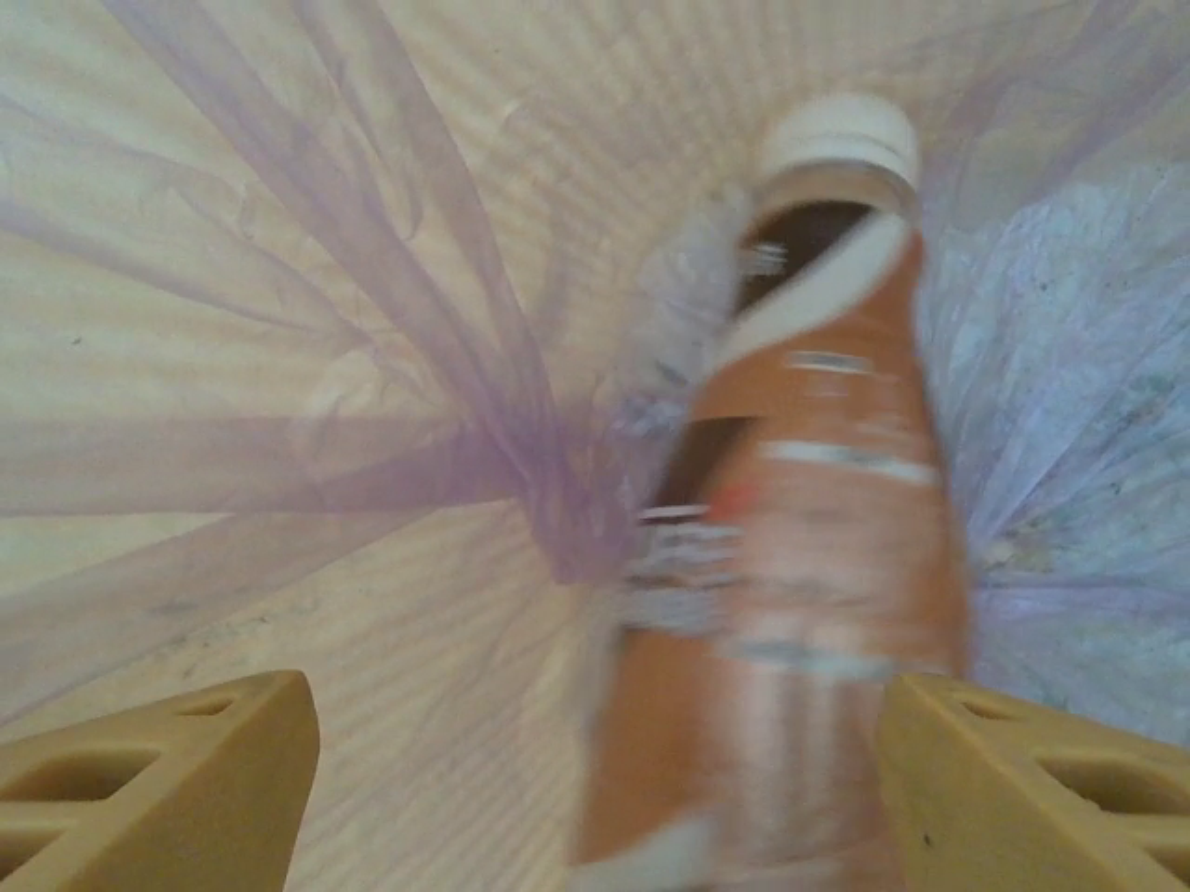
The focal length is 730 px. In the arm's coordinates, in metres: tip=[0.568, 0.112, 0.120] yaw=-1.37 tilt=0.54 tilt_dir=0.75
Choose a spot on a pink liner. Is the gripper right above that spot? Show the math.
Pink liner: pixel (372, 372)
Where the gripper would land: (717, 564)
Gap right in the image: about -0.106 m
Gap up in the image: about 0.053 m
Image right, in the arm's axes = (cos(yaw), sin(yaw)) = (cos(-1.37), sin(-1.37)) = (0.199, -0.980)
Image up, in the arm's axes = (-sin(yaw), cos(yaw)) = (0.980, 0.199)
Move = gap right * image right + gap up * image up = -0.106 * (0.199, -0.980) + 0.053 * (0.980, 0.199) = (0.031, 0.114) m
Goal = tip + move = (0.568, 0.112) + (0.031, 0.114) = (0.599, 0.226) m
Length of the move = sqrt(0.031^2 + 0.114^2) = 0.118 m
Lined up (within 0.02 m)? 0.118 >= 0.02, so no
